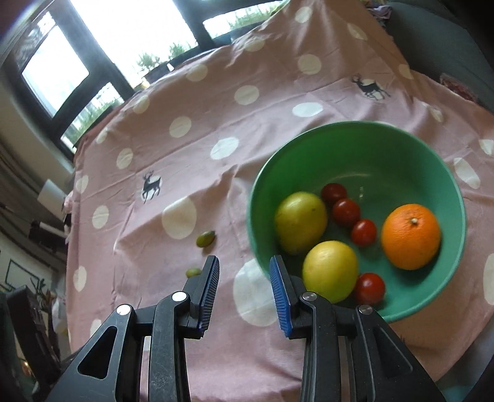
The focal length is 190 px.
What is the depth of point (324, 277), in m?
0.135
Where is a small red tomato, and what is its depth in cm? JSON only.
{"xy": [369, 291], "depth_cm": 12.7}
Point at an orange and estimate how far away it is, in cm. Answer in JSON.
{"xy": [409, 219], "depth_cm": 11.9}
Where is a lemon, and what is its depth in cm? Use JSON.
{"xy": [301, 216], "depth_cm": 17.1}
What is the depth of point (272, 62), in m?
0.411
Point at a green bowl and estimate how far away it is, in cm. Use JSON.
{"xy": [386, 169], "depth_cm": 17.9}
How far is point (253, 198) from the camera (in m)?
0.175
